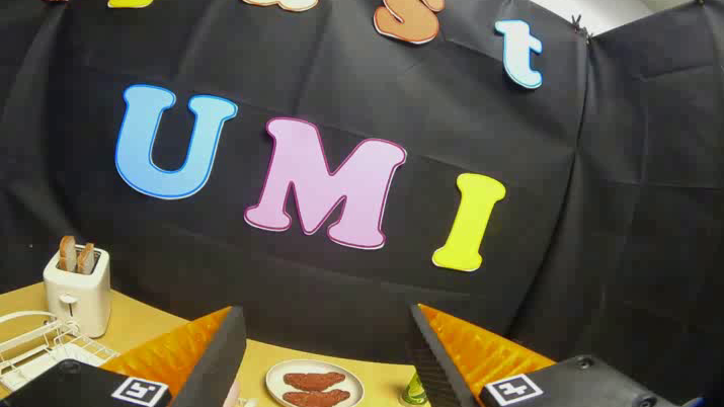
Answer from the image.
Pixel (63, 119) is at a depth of 24.8 in.
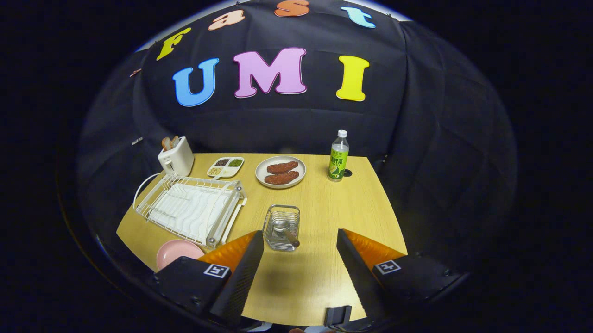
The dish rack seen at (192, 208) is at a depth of 16.2 in.
